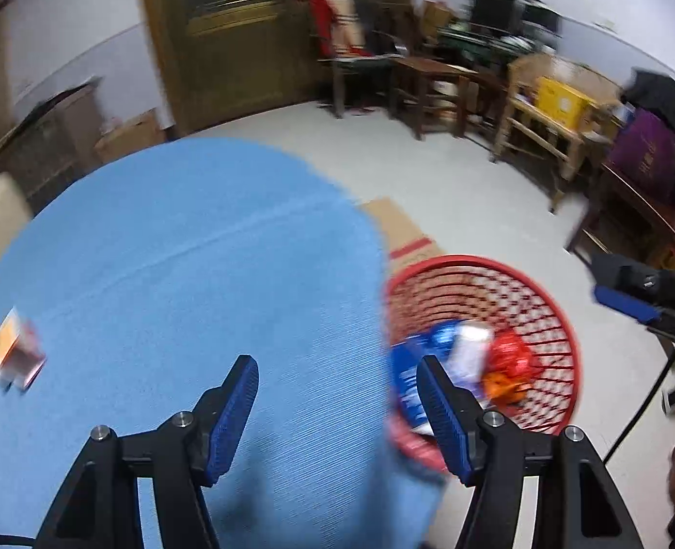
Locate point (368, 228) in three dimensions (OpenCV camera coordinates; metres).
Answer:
(0.031, -0.047, 0.300)

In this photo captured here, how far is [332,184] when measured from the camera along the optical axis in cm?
35.9

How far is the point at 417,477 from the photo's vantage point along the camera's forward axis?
8.60 inches

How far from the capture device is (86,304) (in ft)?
0.82

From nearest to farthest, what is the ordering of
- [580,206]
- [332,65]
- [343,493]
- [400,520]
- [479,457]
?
[479,457]
[343,493]
[400,520]
[580,206]
[332,65]

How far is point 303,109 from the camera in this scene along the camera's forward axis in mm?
2137

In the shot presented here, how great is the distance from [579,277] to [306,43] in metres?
2.47

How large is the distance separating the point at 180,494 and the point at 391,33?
2824 millimetres

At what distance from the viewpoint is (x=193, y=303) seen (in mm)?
241

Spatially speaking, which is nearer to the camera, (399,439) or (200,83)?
(399,439)

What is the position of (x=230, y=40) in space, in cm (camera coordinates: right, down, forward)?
(-82.3, -183.4, 166.4)

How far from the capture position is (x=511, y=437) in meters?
0.06

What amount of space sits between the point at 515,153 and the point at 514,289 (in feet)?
5.87

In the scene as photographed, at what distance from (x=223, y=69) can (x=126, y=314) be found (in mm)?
2424

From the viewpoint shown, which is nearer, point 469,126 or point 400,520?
point 400,520

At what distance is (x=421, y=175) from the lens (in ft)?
4.58

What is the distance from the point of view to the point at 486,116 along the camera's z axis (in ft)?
5.28
